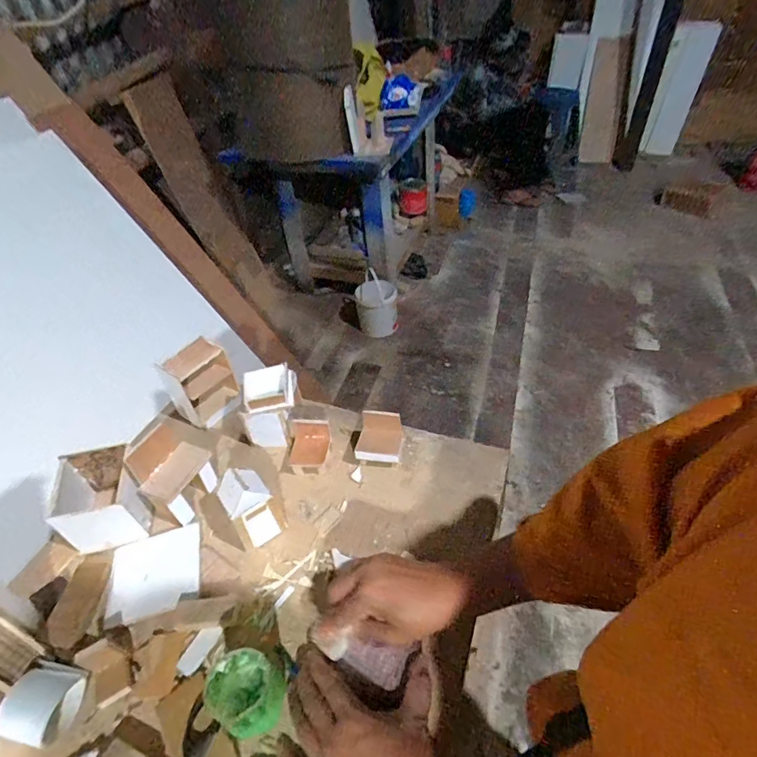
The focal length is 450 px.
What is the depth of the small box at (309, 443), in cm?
61.6
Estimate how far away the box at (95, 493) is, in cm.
54.9
